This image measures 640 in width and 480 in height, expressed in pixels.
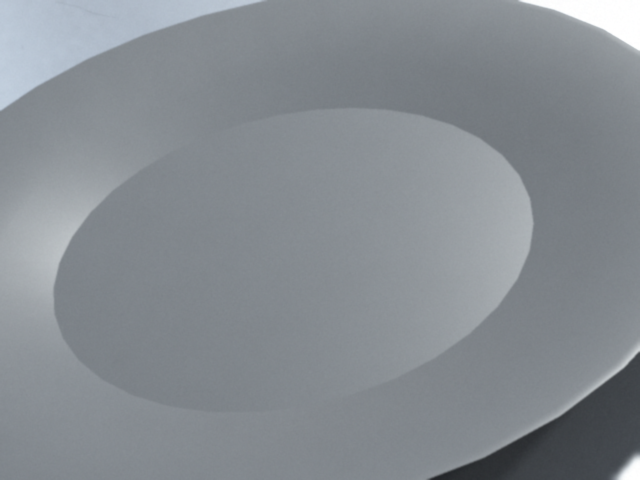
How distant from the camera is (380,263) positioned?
0.505 meters

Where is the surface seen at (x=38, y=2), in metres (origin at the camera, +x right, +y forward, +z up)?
(-0.118, 0.695, 0.099)

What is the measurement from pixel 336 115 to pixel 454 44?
0.049 metres

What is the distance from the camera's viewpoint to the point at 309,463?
1.404 feet

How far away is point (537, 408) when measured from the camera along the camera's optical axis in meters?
0.422

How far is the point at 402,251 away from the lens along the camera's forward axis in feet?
1.666

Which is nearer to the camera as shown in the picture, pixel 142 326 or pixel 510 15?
pixel 142 326

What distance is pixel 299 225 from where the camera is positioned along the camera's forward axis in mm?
528

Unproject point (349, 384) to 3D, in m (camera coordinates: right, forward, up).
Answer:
(0.008, 0.464, -0.040)

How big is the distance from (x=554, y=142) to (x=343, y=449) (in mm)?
149

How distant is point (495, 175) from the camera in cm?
53.1

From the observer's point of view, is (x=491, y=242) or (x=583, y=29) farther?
(x=583, y=29)

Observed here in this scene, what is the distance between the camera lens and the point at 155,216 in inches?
21.54

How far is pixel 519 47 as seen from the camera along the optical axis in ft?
1.866

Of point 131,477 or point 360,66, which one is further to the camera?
point 360,66

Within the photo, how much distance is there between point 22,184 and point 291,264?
10.8 cm

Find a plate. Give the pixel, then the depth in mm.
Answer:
[317,242], 519 mm
